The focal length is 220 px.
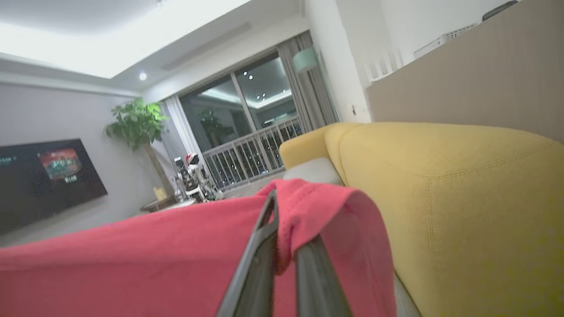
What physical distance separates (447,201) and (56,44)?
3.308 meters

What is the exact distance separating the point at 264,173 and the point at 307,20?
8.415 feet

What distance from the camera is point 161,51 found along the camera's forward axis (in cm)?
293.1

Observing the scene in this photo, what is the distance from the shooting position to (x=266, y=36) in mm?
3322

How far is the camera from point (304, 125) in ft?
11.892

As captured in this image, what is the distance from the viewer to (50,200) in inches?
78.26

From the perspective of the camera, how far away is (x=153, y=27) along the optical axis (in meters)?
2.359

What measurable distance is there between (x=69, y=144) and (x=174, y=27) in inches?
69.55

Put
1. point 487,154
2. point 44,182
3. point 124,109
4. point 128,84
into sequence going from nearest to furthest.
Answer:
point 487,154 < point 44,182 < point 124,109 < point 128,84

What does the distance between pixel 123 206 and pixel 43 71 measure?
1.714 metres

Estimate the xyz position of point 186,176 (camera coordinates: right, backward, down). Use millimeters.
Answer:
(-1275, -2875, 6)

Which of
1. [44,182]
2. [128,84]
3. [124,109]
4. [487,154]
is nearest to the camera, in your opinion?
[487,154]

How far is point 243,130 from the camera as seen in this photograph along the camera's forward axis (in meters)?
4.056

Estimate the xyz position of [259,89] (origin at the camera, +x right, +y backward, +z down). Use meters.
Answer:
(-0.409, -3.840, -1.545)

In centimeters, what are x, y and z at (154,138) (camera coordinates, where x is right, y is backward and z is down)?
(-184.5, -311.1, -54.7)

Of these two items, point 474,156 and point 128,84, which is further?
point 128,84

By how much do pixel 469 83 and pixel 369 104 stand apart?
3.429 feet

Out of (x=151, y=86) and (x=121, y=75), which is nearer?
(x=121, y=75)

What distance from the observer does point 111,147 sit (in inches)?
113.03

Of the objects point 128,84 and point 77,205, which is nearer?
point 77,205

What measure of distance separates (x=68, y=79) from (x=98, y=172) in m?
1.191

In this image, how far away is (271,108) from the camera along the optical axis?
388.7cm

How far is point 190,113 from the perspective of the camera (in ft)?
13.551
